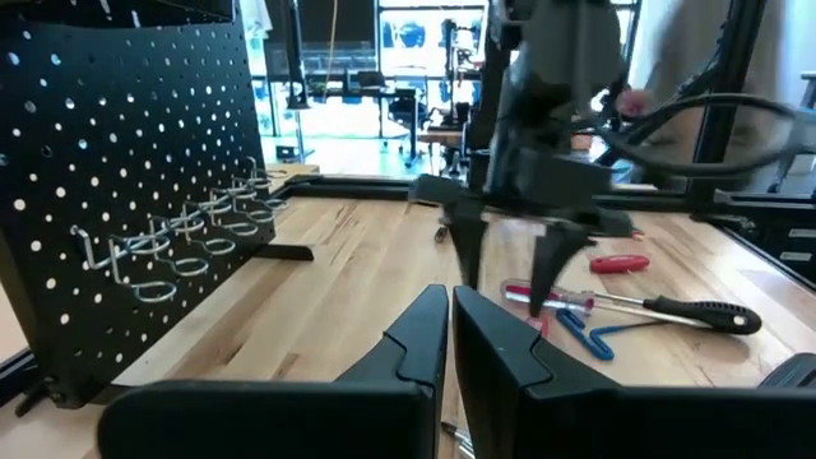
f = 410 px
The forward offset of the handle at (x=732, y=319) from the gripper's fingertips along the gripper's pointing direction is 0.249 metres.
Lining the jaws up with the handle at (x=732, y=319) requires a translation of 0.301 metres right and 0.156 metres down.
